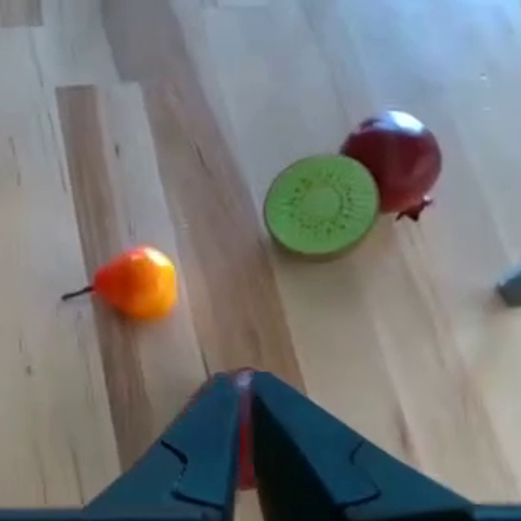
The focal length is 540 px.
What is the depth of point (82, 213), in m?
0.254
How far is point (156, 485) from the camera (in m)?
0.062
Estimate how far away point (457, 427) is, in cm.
25.4
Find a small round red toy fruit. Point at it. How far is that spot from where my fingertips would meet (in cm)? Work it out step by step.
Where the fingertips would meet: pixel (250, 390), depth ≈ 10.9 cm
Small round red toy fruit: pixel (392, 143), depth ≈ 24.9 cm
Forward = object depth - fingertip depth = 24.9 - 10.9 = 14.0 cm
Right of the fingertips ≈ 7.9 cm
Down from the fingertips ≈ -9.1 cm
Distance = √(forward² + right² + down²) = √(14.0² + 7.9² + (-9.1)²) = 18.5 cm
